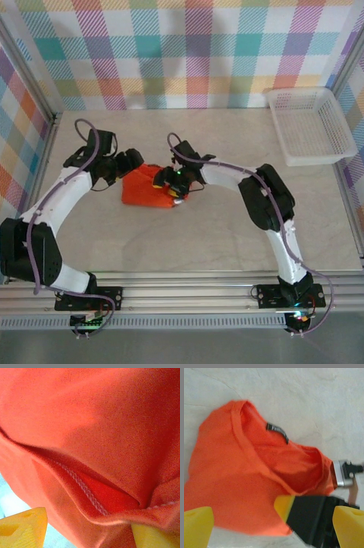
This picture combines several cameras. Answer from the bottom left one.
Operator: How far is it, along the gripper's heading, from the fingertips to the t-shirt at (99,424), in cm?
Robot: 2.1
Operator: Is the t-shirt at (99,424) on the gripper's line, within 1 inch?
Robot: No.
